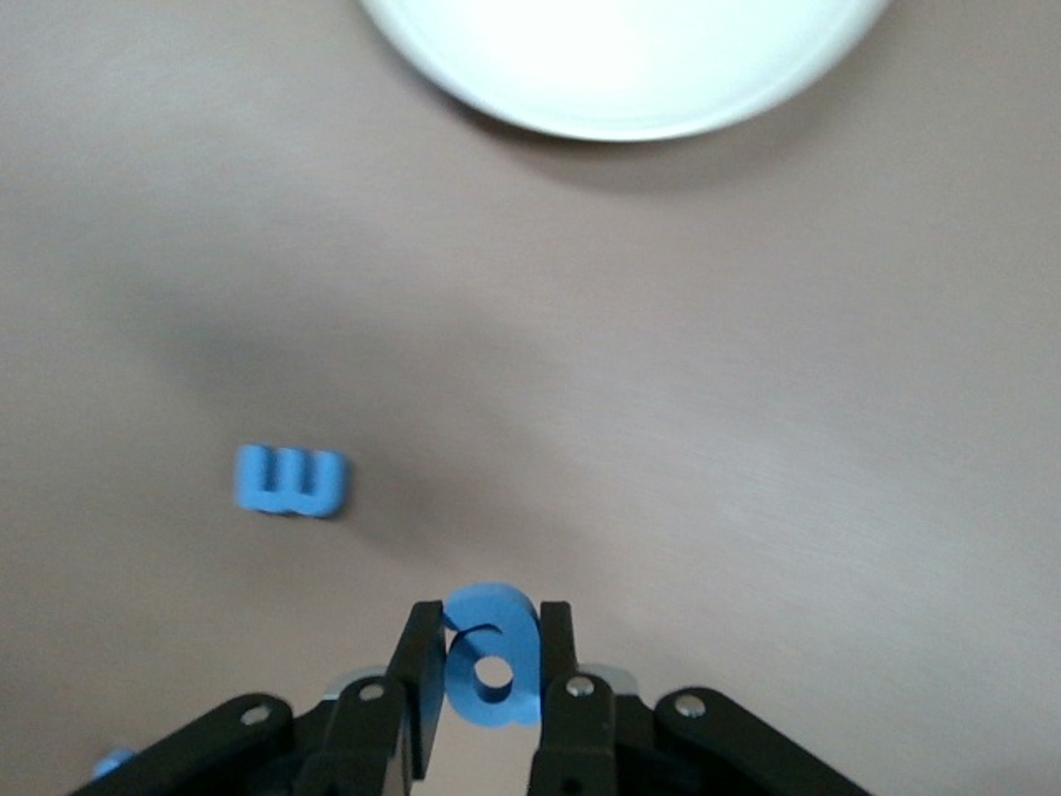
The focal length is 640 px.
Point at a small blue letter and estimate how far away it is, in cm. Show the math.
Pixel: (277, 481)
Edge pixels: (236, 476), (345, 486)
Apparent size = sqrt((345 - 236)^2 + (486 - 476)^2) = 109 px
True size: about 4.0 cm
Distance from the camera = focal length * true size / apparent size = 640 * 4.0 / 109 = 23.5 cm
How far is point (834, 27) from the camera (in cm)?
21.7
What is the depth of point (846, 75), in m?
0.239
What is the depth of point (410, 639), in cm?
14.0
